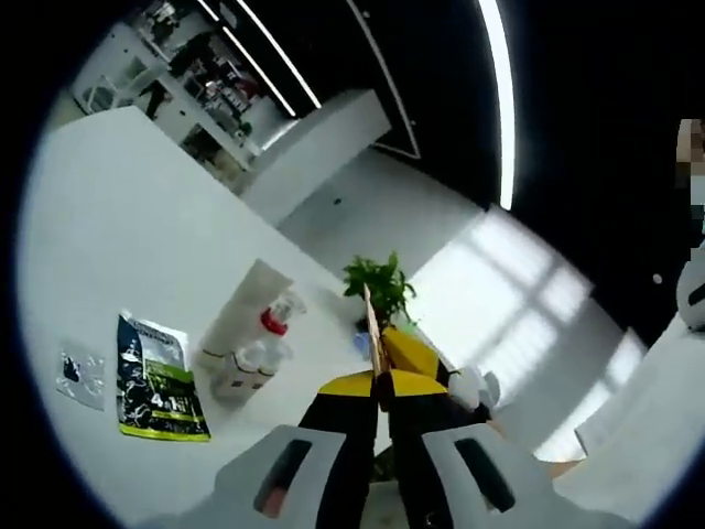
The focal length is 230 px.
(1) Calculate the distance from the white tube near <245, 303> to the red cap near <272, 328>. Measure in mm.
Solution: 52mm
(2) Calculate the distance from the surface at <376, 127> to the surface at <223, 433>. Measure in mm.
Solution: 3260mm
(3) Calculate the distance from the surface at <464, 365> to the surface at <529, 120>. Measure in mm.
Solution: 2574mm
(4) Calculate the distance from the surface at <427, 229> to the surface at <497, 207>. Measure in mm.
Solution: 956mm
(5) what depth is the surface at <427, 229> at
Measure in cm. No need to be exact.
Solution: 274cm
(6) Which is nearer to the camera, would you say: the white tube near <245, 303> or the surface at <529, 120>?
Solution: the white tube near <245, 303>
